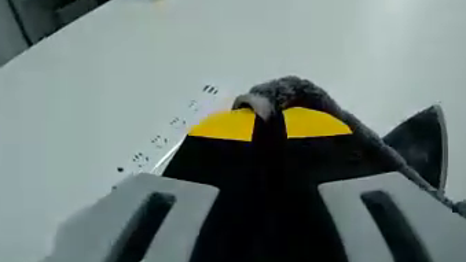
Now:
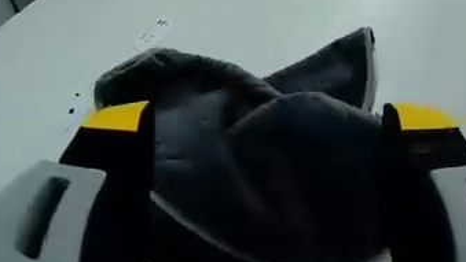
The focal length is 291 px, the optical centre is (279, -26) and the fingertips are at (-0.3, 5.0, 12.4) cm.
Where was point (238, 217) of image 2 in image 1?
out of view
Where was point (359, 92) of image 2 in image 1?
[435, 177]
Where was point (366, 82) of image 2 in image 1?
[441, 169]
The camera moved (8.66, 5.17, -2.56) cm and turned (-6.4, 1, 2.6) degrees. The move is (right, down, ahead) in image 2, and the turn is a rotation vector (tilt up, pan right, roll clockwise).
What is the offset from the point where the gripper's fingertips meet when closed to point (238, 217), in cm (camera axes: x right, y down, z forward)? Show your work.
In image 1: out of view, so can't triangulate
Estimated depth ≈ 12.2 cm
Right of the camera ≈ -2.4 cm
Down from the camera ≈ 14.0 cm
From the fingertips = (right, down, depth) − fingertips = (-2.4, 14.0, 12.2) − (-0.3, 5.0, 12.4) = (-2.1, 9.0, -0.2) cm
Between the fingers? no
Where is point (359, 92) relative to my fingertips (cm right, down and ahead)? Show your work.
In image 1: (435, 177)
Lens distortion: too large to triangulate
Estimated depth ≈ 29.2 cm
Right of the camera ≈ 8.7 cm
Down from the camera ≈ 13.0 cm
From the fingertips = (right, down, depth) − fingertips = (8.7, 13.0, 29.2) − (-0.3, 5.0, 12.4) = (9.0, 8.0, 16.8) cm
Between the fingers? no
